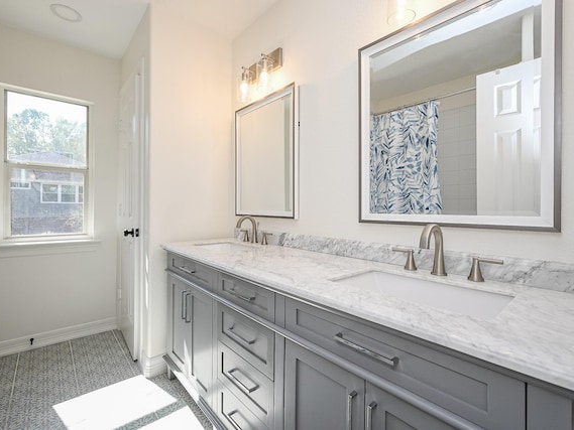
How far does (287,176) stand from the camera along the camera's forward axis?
191 cm

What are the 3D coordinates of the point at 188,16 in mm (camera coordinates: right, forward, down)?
(-726, 2134, -1456)

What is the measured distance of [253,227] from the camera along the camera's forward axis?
2060mm

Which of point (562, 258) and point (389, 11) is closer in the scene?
point (562, 258)

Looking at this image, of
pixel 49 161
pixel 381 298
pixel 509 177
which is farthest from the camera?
pixel 49 161

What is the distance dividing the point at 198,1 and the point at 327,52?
1045 millimetres

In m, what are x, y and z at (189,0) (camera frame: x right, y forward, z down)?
(-0.66, 1.96, -1.45)

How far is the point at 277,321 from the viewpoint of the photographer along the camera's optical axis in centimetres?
107

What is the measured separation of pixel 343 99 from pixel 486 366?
1347 mm

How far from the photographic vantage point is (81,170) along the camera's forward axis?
2658mm

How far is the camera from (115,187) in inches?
109

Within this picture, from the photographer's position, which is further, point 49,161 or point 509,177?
point 49,161

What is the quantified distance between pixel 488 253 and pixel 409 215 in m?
0.33

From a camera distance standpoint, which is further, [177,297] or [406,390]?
[177,297]

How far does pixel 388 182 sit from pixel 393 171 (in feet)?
0.19

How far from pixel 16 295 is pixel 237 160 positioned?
2089 mm

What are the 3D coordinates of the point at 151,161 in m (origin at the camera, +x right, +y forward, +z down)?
(-0.93, 2.00, -0.37)

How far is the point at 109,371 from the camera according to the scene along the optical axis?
208 centimetres

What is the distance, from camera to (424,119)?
1302 millimetres

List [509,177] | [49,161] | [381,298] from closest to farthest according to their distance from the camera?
1. [381,298]
2. [509,177]
3. [49,161]

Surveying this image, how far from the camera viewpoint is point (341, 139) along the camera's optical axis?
1573mm

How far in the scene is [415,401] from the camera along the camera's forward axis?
0.66m

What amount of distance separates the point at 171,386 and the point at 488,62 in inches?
95.5
